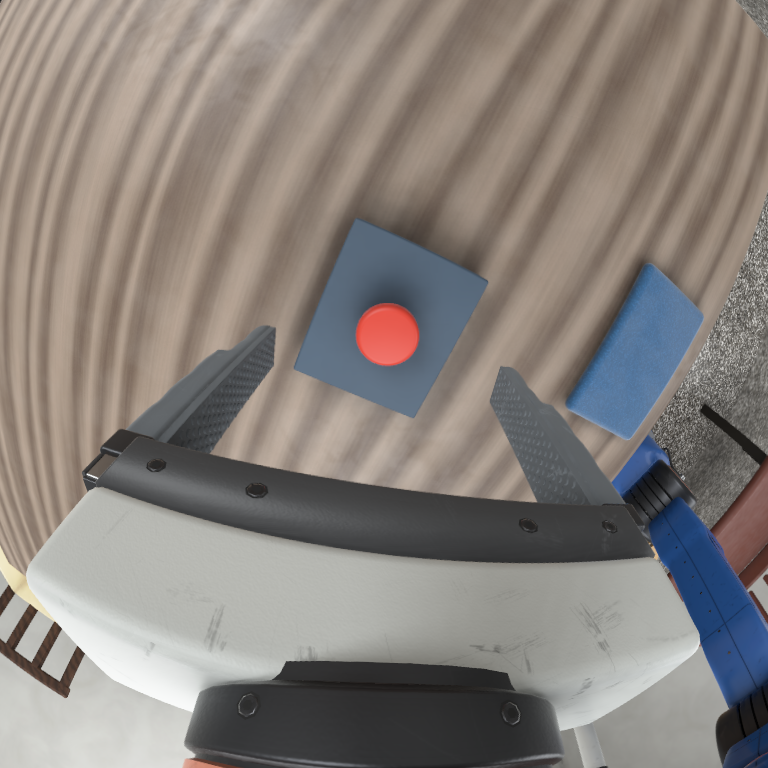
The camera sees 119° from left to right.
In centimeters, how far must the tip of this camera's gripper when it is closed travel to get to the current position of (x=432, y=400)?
14.5

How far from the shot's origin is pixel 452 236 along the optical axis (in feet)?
0.924

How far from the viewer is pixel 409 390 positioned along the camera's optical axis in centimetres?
30.1

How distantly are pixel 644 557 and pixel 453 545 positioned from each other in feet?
0.161

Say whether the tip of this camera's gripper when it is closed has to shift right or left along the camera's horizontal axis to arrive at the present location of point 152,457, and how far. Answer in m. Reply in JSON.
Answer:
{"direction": "left", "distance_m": 0.053}

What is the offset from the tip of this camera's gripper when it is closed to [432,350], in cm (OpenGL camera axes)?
(3.6, 1.5, -7.8)

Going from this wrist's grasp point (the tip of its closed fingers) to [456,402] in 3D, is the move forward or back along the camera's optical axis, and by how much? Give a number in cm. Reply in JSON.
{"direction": "forward", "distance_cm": 13.7}

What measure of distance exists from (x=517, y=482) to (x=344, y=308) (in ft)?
0.889

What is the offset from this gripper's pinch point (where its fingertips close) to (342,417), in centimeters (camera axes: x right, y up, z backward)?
(-4.1, -4.3, -14.4)

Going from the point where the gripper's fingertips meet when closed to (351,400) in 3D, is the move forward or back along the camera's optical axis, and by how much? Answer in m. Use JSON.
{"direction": "forward", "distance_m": 0.136}

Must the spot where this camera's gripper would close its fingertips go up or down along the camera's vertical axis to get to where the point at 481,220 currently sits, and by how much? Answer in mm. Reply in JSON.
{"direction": "up", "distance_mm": 123}

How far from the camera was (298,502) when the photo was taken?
0.228 ft

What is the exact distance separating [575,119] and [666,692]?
360.1 centimetres

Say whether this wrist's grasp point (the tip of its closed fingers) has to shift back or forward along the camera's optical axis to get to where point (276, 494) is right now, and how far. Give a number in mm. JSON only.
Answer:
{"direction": "back", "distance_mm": 138}

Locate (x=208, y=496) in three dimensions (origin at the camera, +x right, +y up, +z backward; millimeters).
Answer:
(-35, -22, -65)

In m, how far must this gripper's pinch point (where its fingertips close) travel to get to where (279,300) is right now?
0.147

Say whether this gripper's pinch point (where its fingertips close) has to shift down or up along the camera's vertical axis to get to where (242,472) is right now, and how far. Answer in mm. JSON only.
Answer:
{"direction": "down", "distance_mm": 30}

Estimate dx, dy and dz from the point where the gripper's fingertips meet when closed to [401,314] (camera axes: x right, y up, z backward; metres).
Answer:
(0.010, 0.036, -0.036)

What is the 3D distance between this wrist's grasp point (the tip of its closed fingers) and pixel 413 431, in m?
0.163

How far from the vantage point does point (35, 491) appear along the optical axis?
0.429 m
